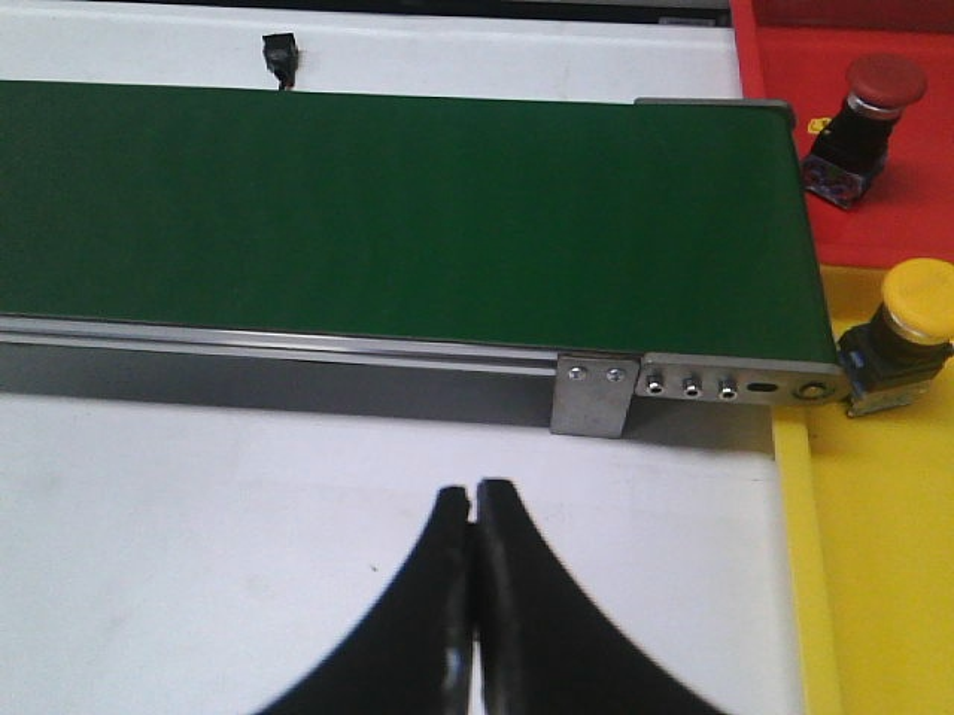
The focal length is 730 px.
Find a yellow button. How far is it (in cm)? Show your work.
Location: (918, 283)
Endpoints: (918, 258), (918, 341)
Span in the image = 341 - 258 = 83 px
Real span ~ 3.4 cm
Depth = focal length * real span / span in the image = 730 * 3.4 / 83 = 29.9 cm
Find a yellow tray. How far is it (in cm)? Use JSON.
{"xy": [866, 480], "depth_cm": 32.6}
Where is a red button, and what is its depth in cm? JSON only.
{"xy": [886, 81], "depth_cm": 35.1}
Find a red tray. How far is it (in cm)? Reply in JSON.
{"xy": [796, 45], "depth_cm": 48.4}
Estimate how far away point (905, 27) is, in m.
0.481
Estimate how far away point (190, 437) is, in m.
0.350
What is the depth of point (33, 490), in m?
0.338
